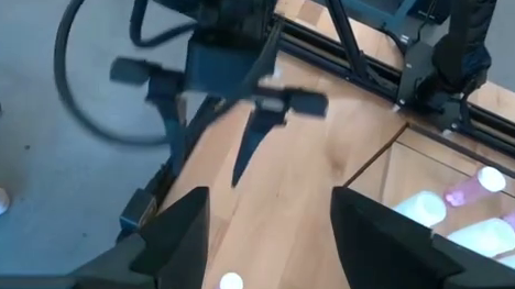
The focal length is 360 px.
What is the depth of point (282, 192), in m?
0.550
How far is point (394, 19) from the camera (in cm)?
185.1
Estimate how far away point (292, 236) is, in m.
0.517
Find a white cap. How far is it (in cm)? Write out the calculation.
Location: (492, 180)
Edge pixels: (481, 168), (502, 189)
Size in pixels = sqrt((502 - 481)^2 + (189 - 168)^2) = 30 px
Actual size ≈ 3.0 cm
Depth = focal length * actual size / size in pixels = 360 * 3.0 / 30 = 36.0 cm
